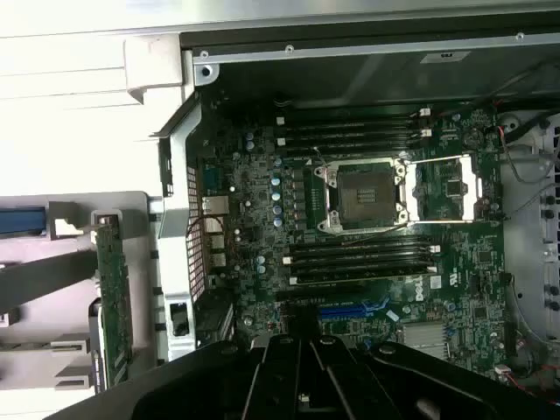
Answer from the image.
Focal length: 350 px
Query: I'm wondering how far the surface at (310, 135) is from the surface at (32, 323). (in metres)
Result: ~0.355 m.
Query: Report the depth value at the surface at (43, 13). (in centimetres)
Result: ~36.3 cm.
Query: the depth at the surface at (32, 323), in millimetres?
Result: ~365 mm.
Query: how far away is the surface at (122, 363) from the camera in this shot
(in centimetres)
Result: ~31.8 cm.
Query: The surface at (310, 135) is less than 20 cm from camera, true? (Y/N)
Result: N.
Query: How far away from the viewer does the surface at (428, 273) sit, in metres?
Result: ~0.338 m.
